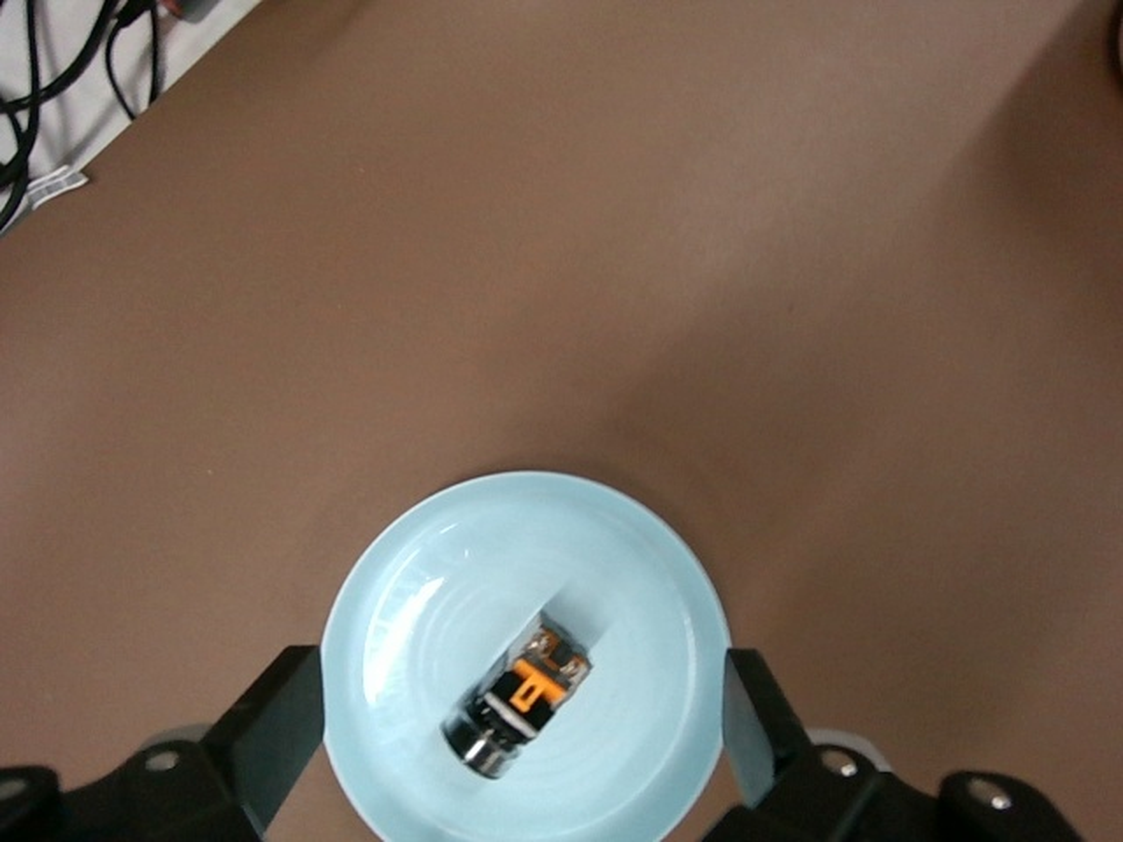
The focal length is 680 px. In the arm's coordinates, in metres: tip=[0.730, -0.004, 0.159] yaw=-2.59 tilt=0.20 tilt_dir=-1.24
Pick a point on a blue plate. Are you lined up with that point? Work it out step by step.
Blue plate: pixel (500, 548)
Where the gripper would land: (531, 598)
Error right in the picture ≈ -0.014 m
Error up in the picture ≈ 0.024 m
Picture right, in the arm's axes = (cos(yaw), sin(yaw)) = (cos(-2.59), sin(-2.59)) = (-0.852, -0.524)
Picture up, in the arm's axes = (-sin(yaw), cos(yaw)) = (0.524, -0.852)
Move = error right × picture right + error up × picture up = -0.014 × (-0.852, -0.524) + 0.024 × (0.524, -0.852) = (0.025, -0.013) m
Goal = tip + move = (0.730, -0.004) + (0.025, -0.013) = (0.755, -0.017) m
Length of the move = √(0.025² + (-0.013)²) = 0.028 m
Lined up (within 0.02 m)? 0.028 ≥ 0.02, so no
